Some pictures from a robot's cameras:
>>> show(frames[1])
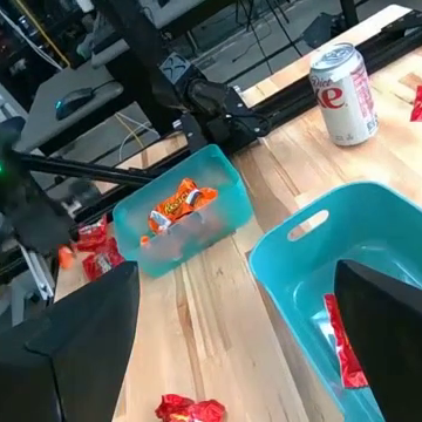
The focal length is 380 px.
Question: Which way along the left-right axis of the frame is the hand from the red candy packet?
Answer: Left

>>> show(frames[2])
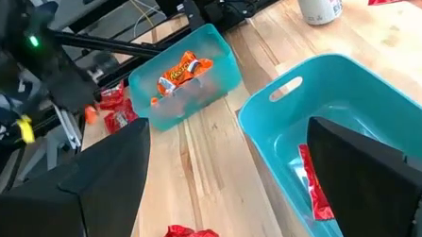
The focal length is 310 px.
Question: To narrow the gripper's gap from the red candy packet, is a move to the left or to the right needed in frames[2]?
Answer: Right

